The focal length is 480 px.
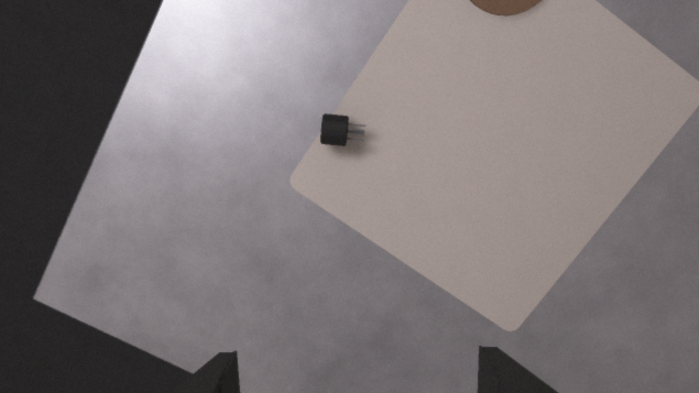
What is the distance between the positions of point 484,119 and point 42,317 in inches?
48.63

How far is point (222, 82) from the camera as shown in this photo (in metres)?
0.436

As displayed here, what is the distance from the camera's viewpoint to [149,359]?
122.2cm

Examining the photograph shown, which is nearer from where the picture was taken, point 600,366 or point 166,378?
point 600,366

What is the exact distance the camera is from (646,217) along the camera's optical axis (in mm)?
461

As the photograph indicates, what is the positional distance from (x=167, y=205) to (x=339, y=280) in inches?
7.13

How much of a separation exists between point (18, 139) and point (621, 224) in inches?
48.80

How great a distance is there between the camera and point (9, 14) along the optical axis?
106.5cm

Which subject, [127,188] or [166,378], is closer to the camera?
[127,188]

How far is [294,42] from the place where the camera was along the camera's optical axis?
429mm

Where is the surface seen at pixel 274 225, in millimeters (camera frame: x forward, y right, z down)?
(461, -73, 28)

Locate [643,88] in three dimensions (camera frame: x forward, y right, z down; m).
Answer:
(0.438, 0.270, -0.099)

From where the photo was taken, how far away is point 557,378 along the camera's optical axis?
0.493m

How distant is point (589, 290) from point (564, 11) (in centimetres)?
26.7

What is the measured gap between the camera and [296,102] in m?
0.439

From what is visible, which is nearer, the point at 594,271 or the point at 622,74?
the point at 622,74

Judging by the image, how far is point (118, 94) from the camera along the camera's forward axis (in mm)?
1098
